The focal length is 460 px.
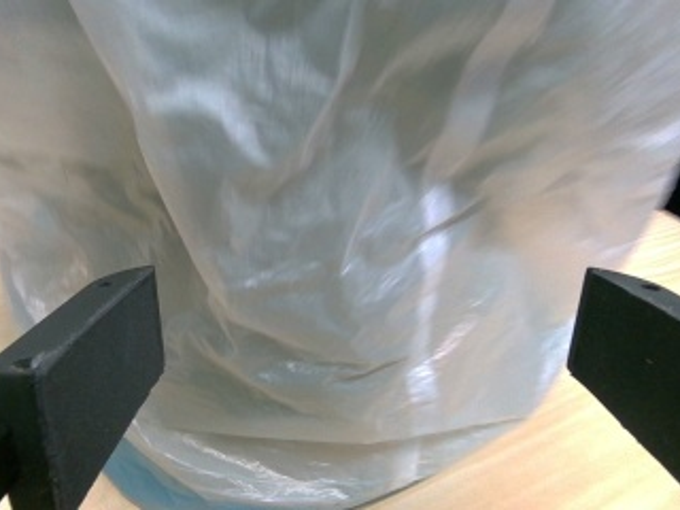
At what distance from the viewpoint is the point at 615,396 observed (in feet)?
0.284

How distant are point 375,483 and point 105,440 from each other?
144mm

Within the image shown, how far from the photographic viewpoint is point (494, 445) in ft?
0.728

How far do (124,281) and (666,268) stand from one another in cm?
46.4

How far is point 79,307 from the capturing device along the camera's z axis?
73mm

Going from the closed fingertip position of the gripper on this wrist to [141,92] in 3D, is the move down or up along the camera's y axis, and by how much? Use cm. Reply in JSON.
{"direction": "up", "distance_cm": 3.9}

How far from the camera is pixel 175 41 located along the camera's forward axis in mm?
86

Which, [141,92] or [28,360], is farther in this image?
[141,92]

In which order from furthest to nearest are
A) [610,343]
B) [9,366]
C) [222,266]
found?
[222,266], [610,343], [9,366]

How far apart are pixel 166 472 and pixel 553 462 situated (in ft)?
0.576

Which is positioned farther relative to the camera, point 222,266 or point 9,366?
point 222,266

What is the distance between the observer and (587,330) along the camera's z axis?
3.71 inches

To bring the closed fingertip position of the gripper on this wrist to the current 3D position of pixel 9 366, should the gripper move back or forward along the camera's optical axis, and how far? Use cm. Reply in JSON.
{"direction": "back", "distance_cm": 5.7}

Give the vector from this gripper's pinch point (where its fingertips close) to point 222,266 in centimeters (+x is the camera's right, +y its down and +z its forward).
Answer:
(-4.0, -0.4, 1.9)

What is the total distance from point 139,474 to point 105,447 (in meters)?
0.120

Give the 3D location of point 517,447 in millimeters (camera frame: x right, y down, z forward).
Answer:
(85, 93, 224)

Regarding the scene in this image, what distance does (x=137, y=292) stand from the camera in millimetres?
82

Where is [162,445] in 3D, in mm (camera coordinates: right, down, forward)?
(-68, 73, 175)

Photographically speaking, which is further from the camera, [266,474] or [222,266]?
[266,474]

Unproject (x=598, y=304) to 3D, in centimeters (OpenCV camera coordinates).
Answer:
(5.0, 1.0, 9.1)

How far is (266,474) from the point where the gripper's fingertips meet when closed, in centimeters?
10.9

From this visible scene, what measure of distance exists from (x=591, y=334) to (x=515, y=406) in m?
0.154

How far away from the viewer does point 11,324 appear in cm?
21.8

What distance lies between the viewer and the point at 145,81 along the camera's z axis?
88mm

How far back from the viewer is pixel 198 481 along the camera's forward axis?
0.564 ft

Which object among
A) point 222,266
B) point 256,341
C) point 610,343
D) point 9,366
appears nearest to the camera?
point 9,366

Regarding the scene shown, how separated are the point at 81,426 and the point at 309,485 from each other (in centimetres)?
13.7
